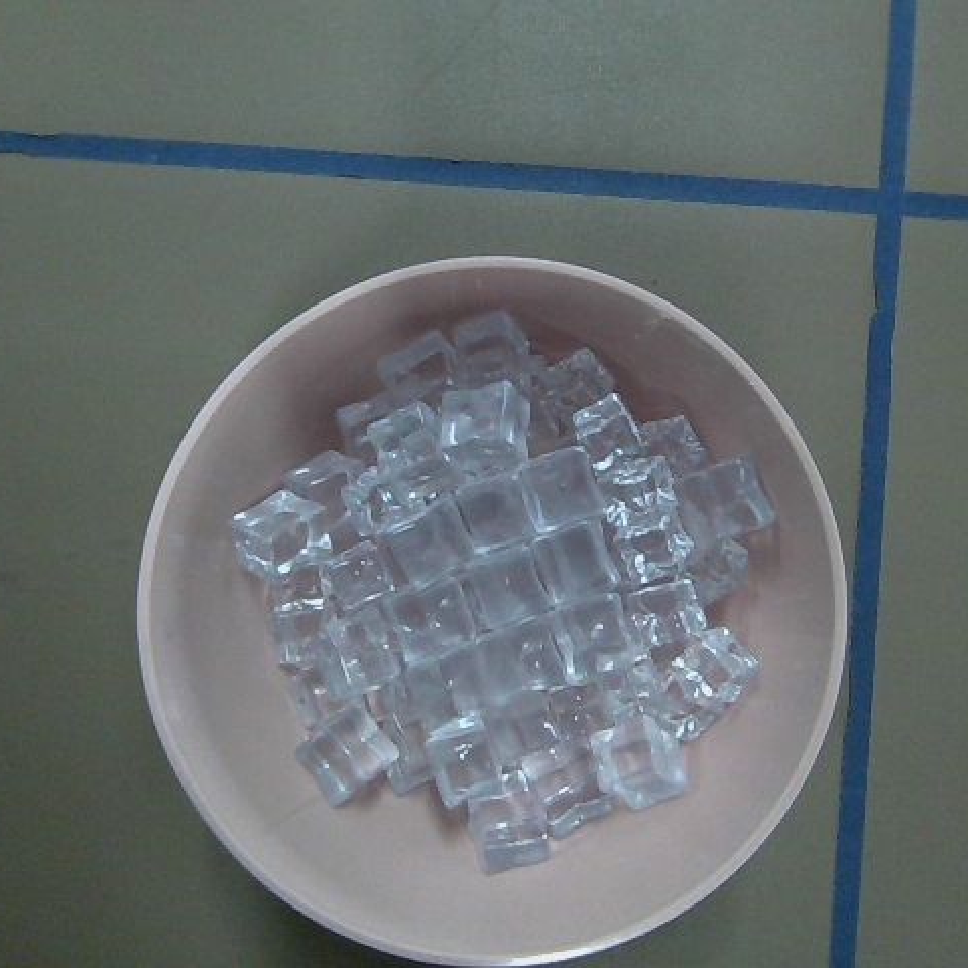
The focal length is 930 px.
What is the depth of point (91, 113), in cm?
36.8
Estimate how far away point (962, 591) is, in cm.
36.0
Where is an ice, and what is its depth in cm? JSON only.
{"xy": [349, 751], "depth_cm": 31.5}
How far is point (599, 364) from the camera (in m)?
0.317
